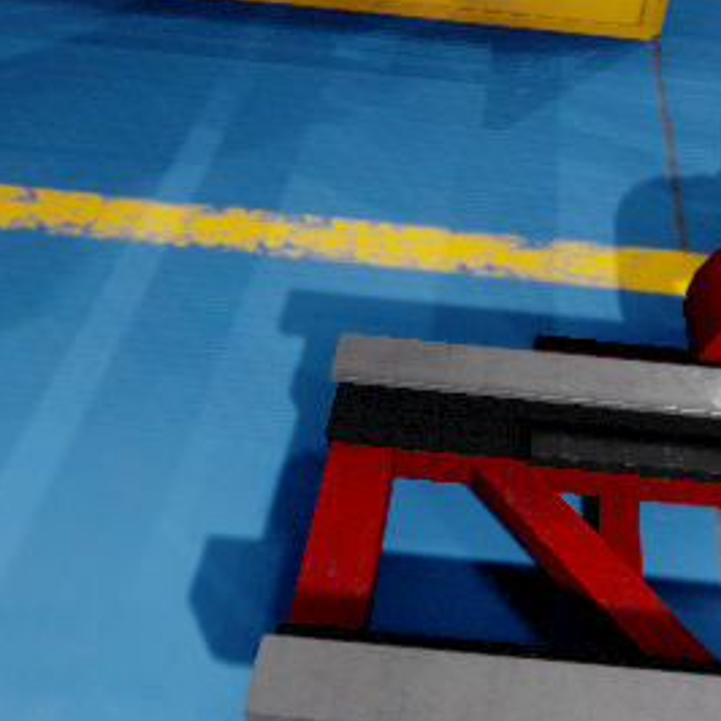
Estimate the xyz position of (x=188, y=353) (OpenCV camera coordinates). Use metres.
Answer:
(-0.48, -0.05, 2.67)

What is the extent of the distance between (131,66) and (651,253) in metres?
2.22

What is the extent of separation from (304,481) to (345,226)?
94 cm

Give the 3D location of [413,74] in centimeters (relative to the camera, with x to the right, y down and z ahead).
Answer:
(21, -120, 350)

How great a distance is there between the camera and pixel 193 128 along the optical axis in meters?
3.31

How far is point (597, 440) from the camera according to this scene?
2.06 m

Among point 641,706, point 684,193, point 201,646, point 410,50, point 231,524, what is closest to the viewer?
point 641,706

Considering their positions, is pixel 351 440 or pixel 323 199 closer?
pixel 351 440

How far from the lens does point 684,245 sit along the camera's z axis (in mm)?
2842

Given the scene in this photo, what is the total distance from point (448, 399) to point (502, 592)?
460 mm

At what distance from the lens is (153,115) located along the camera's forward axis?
3364 millimetres

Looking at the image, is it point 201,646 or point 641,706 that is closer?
point 641,706

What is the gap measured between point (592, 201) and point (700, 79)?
1002 millimetres

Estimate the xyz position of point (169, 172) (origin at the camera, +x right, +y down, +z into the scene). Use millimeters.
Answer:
(-665, -686, 3159)

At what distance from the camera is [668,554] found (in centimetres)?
222

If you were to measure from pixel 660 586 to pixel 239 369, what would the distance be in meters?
1.27

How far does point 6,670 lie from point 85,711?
0.20 m

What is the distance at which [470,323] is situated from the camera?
2.68 metres

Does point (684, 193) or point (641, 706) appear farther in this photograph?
point (684, 193)

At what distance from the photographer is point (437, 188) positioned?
306 cm

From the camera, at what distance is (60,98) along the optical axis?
11.3 feet

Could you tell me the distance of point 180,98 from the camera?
11.2ft

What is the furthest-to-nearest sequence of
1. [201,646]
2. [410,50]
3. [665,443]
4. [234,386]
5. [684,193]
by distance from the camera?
[410,50] → [684,193] → [234,386] → [201,646] → [665,443]
